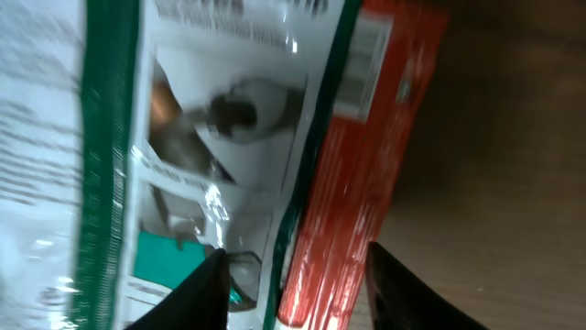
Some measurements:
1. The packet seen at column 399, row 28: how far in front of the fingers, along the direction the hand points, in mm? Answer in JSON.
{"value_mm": 28}
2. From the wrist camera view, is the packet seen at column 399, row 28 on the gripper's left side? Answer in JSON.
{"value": false}
